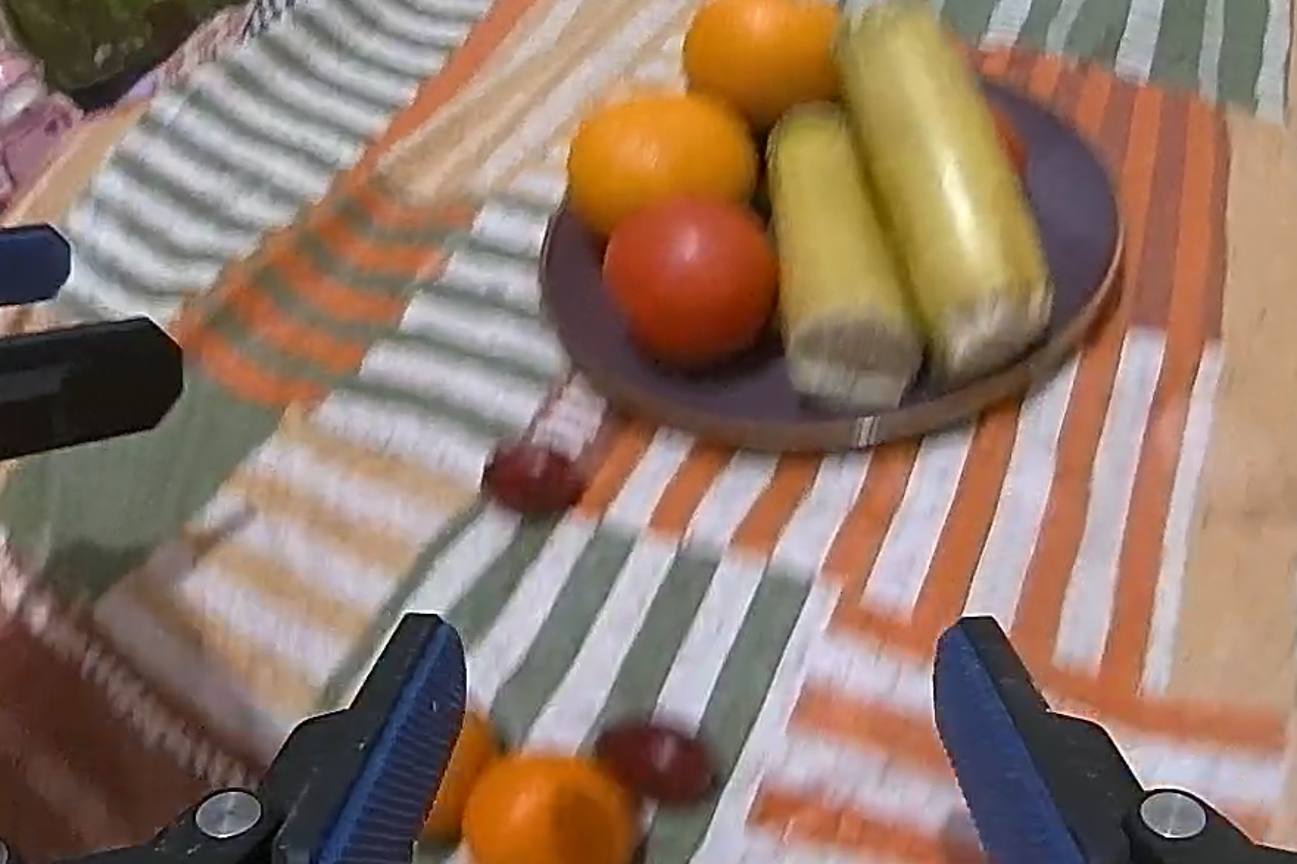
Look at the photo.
the location of the dark purple plate at (739,404) relative to the small dark red fruit at (649,757), in camera left/right, up/down, forward/back: 22 millimetres right, 73 millimetres up and 74 millimetres forward
Vertical direction in the photo, the red tomato at (691,271) to the small dark red fruit at (649,757): down.
